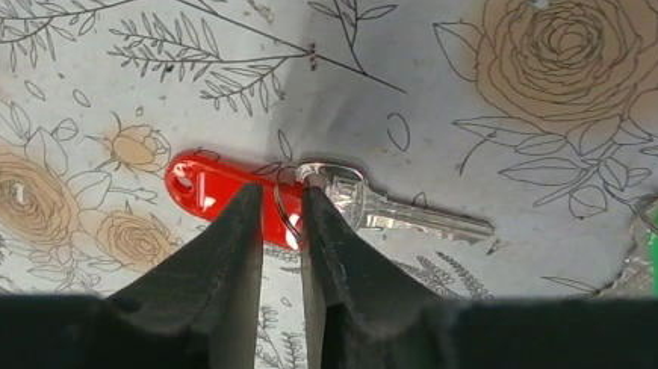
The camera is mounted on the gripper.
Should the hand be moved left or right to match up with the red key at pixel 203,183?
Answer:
left
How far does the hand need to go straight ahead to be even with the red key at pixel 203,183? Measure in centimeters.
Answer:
1.3
